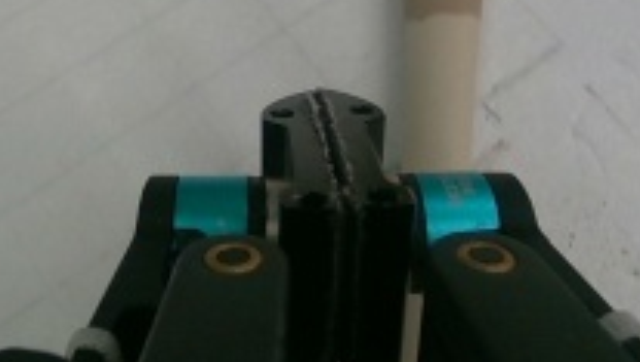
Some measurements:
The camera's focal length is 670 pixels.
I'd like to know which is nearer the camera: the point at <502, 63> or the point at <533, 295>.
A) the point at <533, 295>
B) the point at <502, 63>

A

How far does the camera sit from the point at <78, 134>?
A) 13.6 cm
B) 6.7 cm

A

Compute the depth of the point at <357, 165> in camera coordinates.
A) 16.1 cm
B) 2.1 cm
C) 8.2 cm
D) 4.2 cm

C

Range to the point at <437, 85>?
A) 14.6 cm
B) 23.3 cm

A

